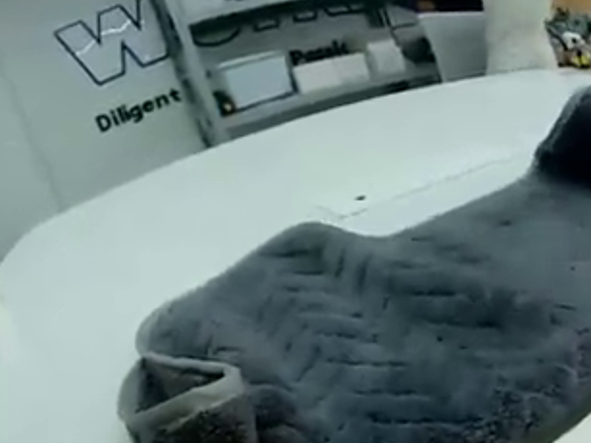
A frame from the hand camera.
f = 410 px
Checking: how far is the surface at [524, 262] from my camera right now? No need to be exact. Roughly 7 inches from the viewpoint.
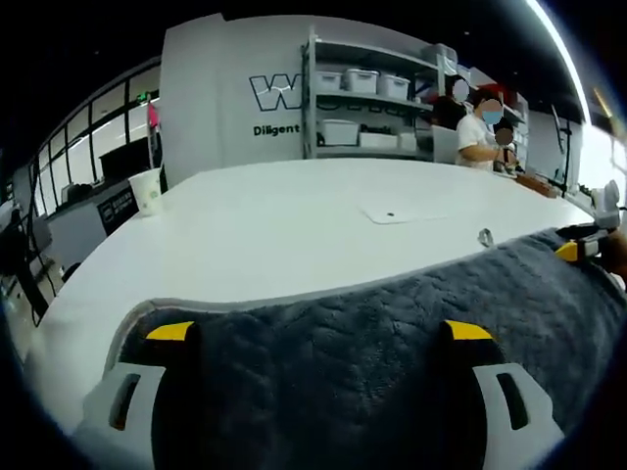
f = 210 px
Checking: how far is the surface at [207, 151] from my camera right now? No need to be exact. Roughly 76 inches from the viewpoint.
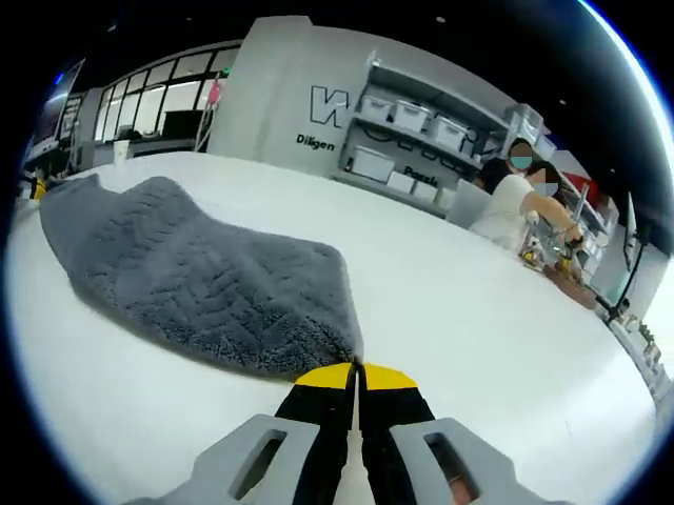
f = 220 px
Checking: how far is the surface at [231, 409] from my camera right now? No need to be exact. Roughly 3 inches from the viewpoint.
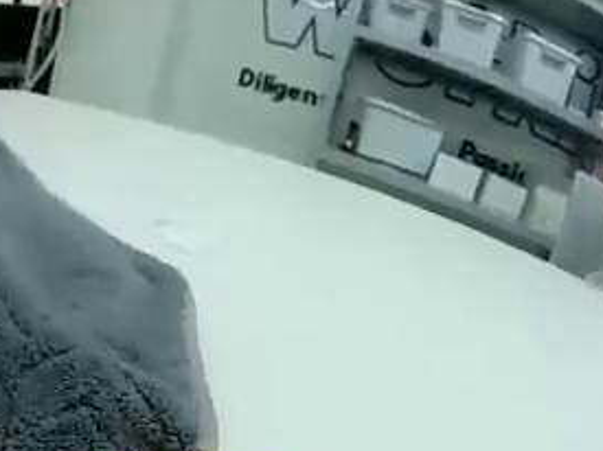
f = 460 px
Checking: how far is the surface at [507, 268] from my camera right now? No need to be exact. Roughly 27 inches from the viewpoint.
